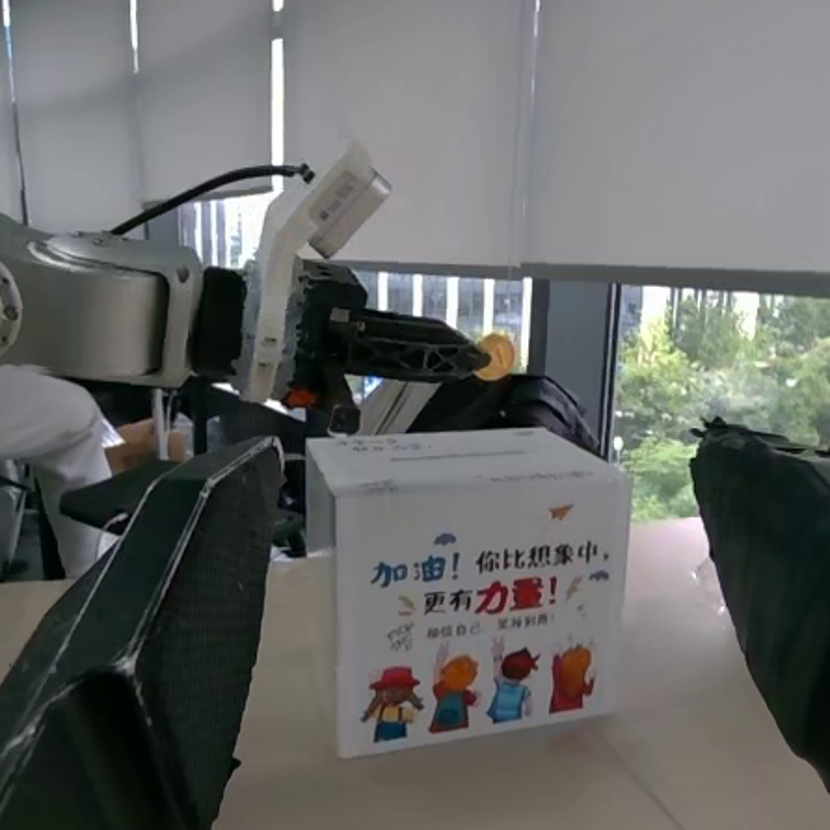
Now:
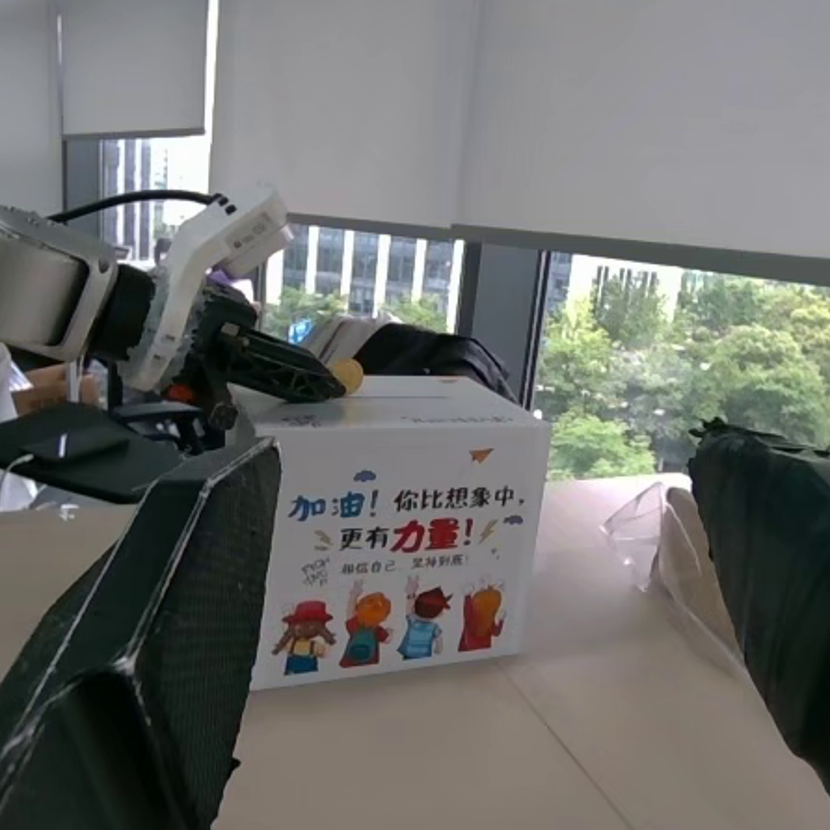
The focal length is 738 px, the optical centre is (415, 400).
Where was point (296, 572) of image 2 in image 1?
[382, 638]
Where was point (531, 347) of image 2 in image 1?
[606, 379]
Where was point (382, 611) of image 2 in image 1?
[469, 674]
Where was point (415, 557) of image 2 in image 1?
[500, 618]
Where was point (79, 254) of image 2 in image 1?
moved
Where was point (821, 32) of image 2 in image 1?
out of view
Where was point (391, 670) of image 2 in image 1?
[482, 734]
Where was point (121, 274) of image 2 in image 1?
moved
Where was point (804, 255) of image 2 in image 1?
out of view
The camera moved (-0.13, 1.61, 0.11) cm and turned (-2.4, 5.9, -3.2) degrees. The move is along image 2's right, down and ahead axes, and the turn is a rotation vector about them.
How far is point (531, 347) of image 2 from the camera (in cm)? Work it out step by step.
In image 1: (606, 379)
Lens distortion: small
Corrected for the turn = (606, 379) rotated by (2.4, -5.9, 3.2) degrees = (529, 357)
Parallax in y = 357 − 347 = 10 px
Pixels from centre = 357 − 400 = -43 px
Depth = (focal length × move down − pixels from centre × move ahead) / parallax = (738 × 1.61 − (-43) × 0.11) / 10 = (1188.18 − (-4.73)) / 10 = 1192.91 / 10 = 119.3 cm
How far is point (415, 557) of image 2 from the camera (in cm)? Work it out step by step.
In image 1: (500, 618)
Lens distortion: small
Corrected for the turn = (500, 618) rotated by (2.4, -5.9, 3.2) degrees = (412, 586)
Parallax in y = 586 − 557 = 29 px
Pixels from centre = 586 − 400 = 186 px
Depth = (focal length × move down − pixels from centre × move ahead) / parallax = (738 × 1.61 − 186 × 0.11) / 29 = (1188.18 − 20.46) / 29 = 1167.72 / 29 = 40.3 cm
